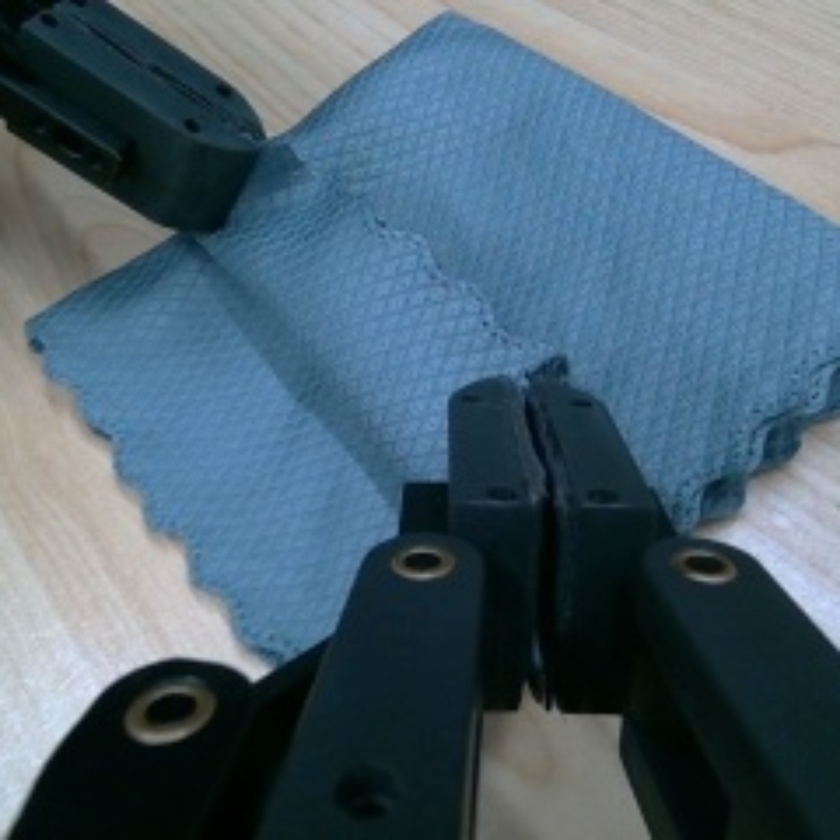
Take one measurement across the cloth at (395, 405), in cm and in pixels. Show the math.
Real size ≈ 11.4 cm
Endpoints: (191, 559), (720, 161)
Size in pixels = sqrt((720 - 191)^2 + (559 - 161)^2) = 662 px
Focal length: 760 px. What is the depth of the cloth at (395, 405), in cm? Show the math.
Depth = focal length * real size / size in pixels = 760 * 11.4 / 662 = 13.1 cm
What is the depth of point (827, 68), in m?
0.177
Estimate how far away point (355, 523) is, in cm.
11.7
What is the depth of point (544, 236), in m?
0.139
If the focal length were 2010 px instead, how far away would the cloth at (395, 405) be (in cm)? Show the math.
Depth = focal length * real size / size in pixels = 2010 * 11.4 / 662 = 34.6 cm
